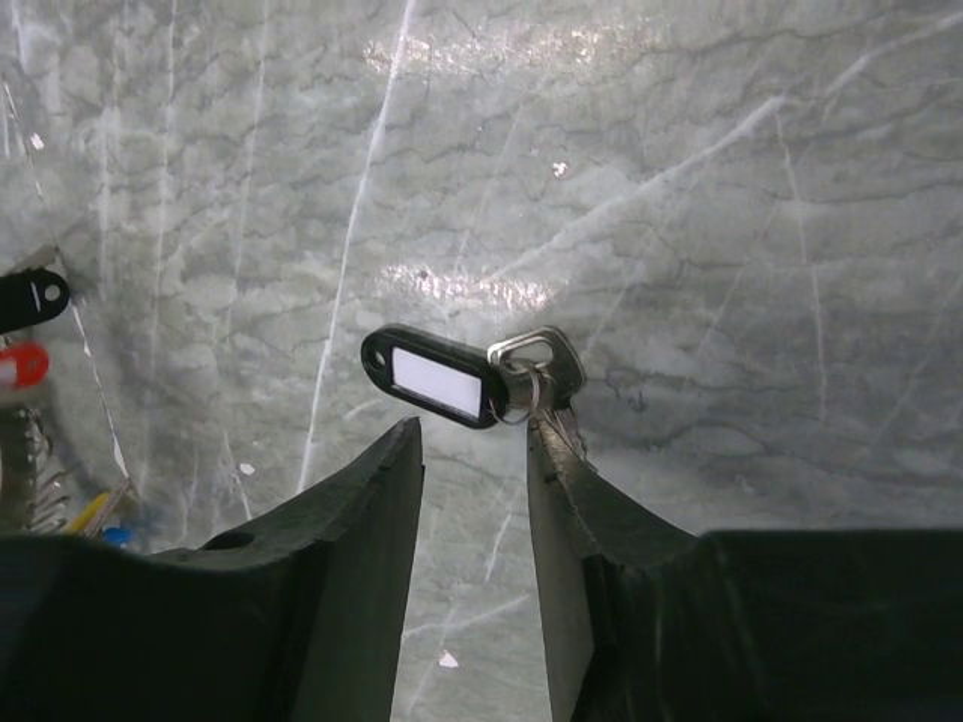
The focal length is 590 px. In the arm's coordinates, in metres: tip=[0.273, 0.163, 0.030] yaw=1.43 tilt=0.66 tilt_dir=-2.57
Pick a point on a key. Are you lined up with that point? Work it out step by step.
Key: pixel (440, 375)
Where the gripper would land if lowered vertically: (500, 404)
Offset right in the picture ≈ -0.019 m
Offset up in the picture ≈ 0.005 m
Picture right, in the arm's axes = (cos(yaw), sin(yaw)) = (cos(1.43), sin(1.43)) = (0.140, 0.990)
Picture up, in the arm's axes = (-sin(yaw), cos(yaw)) = (-0.990, 0.140)
Move = offset right × picture right + offset up × picture up = -0.019 × (0.140, 0.990) + 0.005 × (-0.990, 0.140) = (-0.008, -0.018) m
Target = tip + move = (0.273, 0.163) + (-0.008, -0.018) = (0.265, 0.145) m
Length of the move = √((-0.008)² + (-0.018)²) = 0.01970 m
Lined up (within 0.02 m)? 0.01970 < 0.02, so yes
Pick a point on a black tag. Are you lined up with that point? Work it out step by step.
Black tag: pixel (35, 297)
Where the gripper would land if lowered vertically: (500, 404)
Offset right in the picture ≈ -0.187 m
Offset up in the picture ≈ 0.011 m
Picture right, in the arm's axes = (cos(yaw), sin(yaw)) = (cos(1.43), sin(1.43)) = (0.140, 0.990)
Picture up, in the arm's axes = (-sin(yaw), cos(yaw)) = (-0.990, 0.140)
Move = offset right × picture right + offset up × picture up = -0.187 × (0.140, 0.990) + 0.011 × (-0.990, 0.140) = (-0.037, -0.184) m
Target = tip + move = (0.273, 0.163) + (-0.037, -0.184) = (0.236, -0.021) m
Length of the move = √((-0.037)² + (-0.184)²) = 0.188 m
Lined up (within 0.02 m)? 0.188 ≥ 0.02, so no
